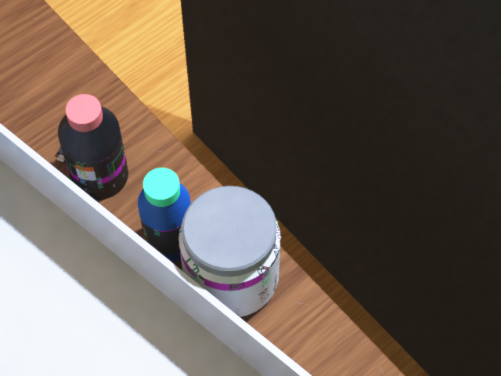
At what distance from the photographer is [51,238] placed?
3.410 ft

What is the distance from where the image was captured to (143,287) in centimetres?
101.6

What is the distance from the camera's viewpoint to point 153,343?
0.99 metres

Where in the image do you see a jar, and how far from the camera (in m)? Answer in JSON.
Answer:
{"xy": [232, 247], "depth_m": 0.928}

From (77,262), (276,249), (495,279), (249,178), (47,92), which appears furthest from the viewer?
(249,178)

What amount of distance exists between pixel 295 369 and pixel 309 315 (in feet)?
0.35

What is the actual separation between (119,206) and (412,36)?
1.100ft

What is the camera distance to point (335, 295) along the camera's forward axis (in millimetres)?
1731

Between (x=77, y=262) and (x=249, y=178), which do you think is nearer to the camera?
(x=77, y=262)

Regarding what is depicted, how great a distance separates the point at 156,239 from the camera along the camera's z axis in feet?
3.25

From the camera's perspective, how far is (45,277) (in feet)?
3.35

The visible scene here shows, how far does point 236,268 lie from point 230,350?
0.333 feet

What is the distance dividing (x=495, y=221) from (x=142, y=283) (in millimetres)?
416

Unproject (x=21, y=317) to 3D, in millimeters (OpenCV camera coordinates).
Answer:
(-201, 114, 1003)

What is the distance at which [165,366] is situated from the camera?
0.98m

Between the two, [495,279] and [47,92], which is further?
[495,279]

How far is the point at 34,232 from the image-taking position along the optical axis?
1.04 metres

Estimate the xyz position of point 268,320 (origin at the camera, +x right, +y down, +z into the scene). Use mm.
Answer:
(16, 116, 1004)
